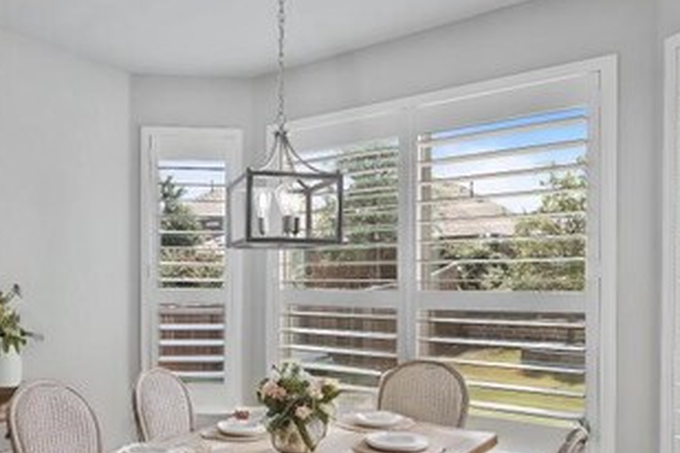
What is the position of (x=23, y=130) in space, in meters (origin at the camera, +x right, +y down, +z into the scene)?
(-1.79, -0.54, 3.55)

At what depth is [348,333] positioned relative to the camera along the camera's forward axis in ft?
12.8

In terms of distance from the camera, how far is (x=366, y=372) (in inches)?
151

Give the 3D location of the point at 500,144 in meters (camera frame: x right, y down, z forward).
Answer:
(0.78, -0.40, 3.53)

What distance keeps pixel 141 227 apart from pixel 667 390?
3.00 meters

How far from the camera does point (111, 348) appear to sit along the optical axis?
391 centimetres

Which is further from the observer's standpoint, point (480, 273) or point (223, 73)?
point (223, 73)

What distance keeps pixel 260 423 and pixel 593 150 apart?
1.98 metres

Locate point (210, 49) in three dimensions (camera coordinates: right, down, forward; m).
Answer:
(-0.78, -1.02, 3.88)

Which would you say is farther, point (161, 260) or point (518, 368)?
point (161, 260)

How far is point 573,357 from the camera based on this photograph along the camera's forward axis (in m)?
3.25

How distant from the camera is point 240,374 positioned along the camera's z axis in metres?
4.15

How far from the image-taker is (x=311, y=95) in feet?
13.9

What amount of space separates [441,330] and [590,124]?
4.04 feet

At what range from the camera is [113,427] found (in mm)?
3859

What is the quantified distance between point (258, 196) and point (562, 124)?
1702 mm

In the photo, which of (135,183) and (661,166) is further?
(135,183)

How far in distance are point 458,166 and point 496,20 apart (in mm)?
740

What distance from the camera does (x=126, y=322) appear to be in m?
4.03

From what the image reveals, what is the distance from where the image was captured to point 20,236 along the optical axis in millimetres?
3471

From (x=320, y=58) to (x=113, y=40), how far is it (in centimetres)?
124
